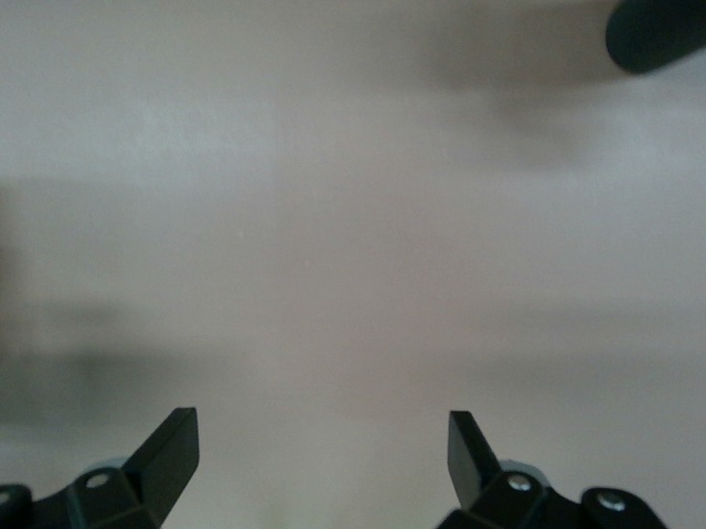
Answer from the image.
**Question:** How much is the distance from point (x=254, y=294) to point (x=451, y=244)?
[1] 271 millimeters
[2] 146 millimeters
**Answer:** 1

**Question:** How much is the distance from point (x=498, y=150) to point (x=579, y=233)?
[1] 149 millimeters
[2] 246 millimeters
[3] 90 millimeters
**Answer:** 1

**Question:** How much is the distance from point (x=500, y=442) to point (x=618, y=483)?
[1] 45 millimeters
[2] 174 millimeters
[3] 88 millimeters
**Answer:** 2

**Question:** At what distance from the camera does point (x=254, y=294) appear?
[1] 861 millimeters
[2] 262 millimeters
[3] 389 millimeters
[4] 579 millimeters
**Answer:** 4

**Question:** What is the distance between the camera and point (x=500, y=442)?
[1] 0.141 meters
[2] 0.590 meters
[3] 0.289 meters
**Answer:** 2

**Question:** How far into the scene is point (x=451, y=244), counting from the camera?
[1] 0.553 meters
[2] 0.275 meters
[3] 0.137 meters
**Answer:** 1

